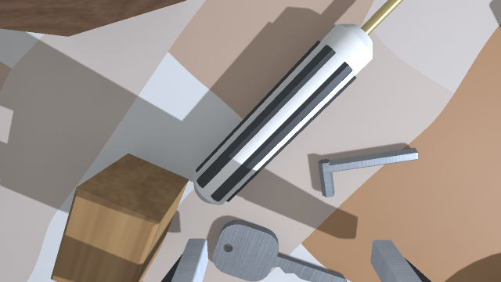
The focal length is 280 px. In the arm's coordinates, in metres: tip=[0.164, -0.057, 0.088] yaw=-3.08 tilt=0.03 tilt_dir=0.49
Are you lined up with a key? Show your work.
Key: pixel (261, 255)
Going straight down, the gripper lands at: (286, 235)
Error right in the image ~ -0.010 m
Error up in the image ~ -0.006 m
Image right, in the arm's axes = (cos(yaw), sin(yaw)) = (cos(-3.08), sin(-3.08)) = (-0.998, -0.062)
Image up, in the arm's axes = (-sin(yaw), cos(yaw)) = (0.062, -0.998)
Move = error right * image right + error up * image up = -0.010 * (-0.998, -0.062) + (-0.006) * (0.062, -0.998) = (0.010, 0.007) m
Target = tip + move = (0.164, -0.057) + (0.010, 0.007) = (0.174, -0.050) m
Distance to move = sqrt(0.010**2 + 0.007**2) = 0.012 m
Lined up (within 0.02 m)? 0.012 < 0.02, so yes
